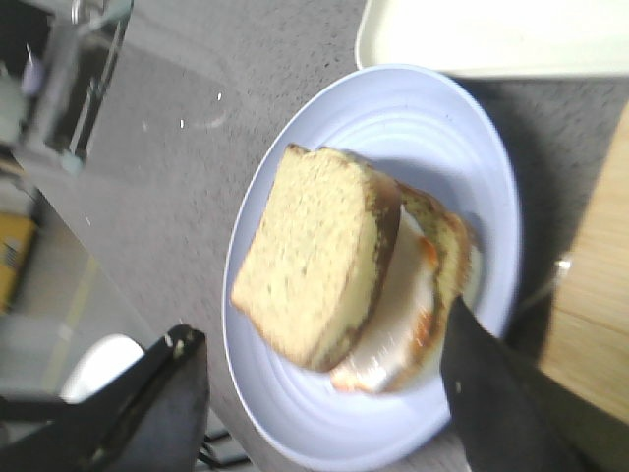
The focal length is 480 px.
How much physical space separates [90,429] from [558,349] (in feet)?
0.552

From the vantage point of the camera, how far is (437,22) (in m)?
0.282

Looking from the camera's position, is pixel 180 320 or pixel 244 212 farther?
pixel 180 320

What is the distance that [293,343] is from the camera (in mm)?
224

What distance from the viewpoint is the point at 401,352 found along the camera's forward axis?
0.715ft

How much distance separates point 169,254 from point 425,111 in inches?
12.23

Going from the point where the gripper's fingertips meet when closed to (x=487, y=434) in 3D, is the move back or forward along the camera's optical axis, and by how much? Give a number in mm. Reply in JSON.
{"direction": "back", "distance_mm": 27}

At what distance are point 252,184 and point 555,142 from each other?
20.5 cm

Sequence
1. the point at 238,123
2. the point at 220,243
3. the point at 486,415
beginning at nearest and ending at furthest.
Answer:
the point at 486,415, the point at 220,243, the point at 238,123

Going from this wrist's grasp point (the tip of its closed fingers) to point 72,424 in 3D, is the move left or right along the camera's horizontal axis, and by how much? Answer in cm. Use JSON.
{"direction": "left", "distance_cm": 3.9}

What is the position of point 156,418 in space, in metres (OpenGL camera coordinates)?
(-0.027, -0.034, -0.086)

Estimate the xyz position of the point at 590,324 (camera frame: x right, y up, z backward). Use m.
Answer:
(0.101, -0.036, -0.177)

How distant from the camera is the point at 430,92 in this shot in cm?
25.3

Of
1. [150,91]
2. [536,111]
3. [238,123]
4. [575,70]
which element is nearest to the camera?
[575,70]

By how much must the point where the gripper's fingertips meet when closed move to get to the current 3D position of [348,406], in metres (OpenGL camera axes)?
(0.017, -0.069, -0.153)

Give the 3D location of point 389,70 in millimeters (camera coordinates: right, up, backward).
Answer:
(43, 84, -266)

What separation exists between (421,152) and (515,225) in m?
0.093

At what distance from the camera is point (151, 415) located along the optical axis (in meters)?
0.084

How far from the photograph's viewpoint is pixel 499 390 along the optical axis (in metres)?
0.084

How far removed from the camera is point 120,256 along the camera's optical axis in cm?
59.1

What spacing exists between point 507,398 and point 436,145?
0.198 m

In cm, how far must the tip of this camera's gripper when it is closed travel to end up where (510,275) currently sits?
10.3

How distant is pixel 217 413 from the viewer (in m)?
0.353

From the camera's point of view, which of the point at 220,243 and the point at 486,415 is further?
the point at 220,243

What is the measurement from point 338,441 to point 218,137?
12.04 inches

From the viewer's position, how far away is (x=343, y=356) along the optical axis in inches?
8.29

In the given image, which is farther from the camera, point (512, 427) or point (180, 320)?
point (180, 320)
